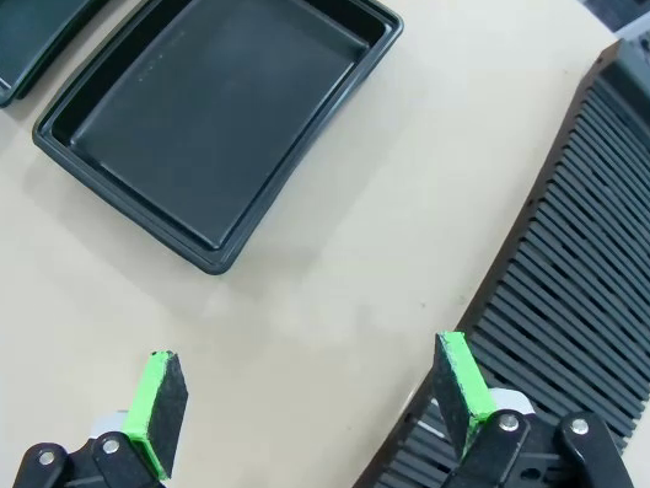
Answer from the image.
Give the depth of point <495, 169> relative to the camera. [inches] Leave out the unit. 11.1
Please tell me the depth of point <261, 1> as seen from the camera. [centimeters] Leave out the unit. 26.4
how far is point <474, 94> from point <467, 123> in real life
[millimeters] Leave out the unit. 25
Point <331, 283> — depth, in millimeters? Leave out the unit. 254
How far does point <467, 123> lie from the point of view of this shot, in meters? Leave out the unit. 0.283
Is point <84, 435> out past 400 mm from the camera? no
